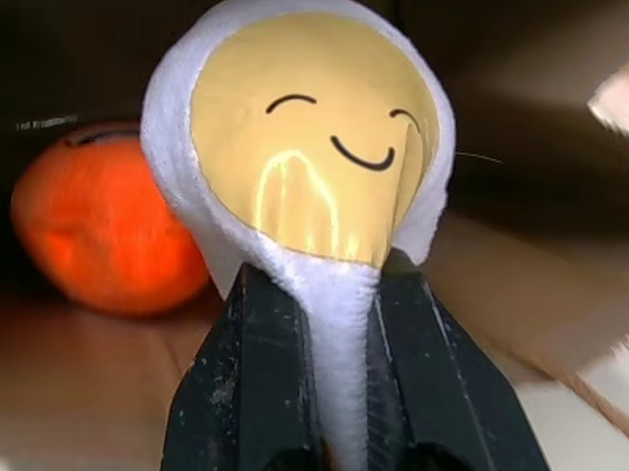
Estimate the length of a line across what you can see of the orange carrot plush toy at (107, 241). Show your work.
Real span ≈ 5.1 cm
Opposite edges: (58, 142), (144, 314)
Apparent span = √((144 − 58)² + (314 − 142)²) = 192 px
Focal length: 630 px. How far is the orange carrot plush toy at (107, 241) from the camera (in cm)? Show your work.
Distance from the camera = focal length × real span ÷ apparent span = 630 × 5.1 ÷ 192 = 16.7 cm
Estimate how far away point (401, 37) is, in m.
0.110
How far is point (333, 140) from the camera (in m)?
0.088
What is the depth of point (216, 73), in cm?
9.8
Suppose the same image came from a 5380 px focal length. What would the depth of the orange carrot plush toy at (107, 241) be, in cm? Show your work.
Distance from the camera = focal length × real span ÷ apparent span = 5380 × 5.1 ÷ 192 = 142.9 cm
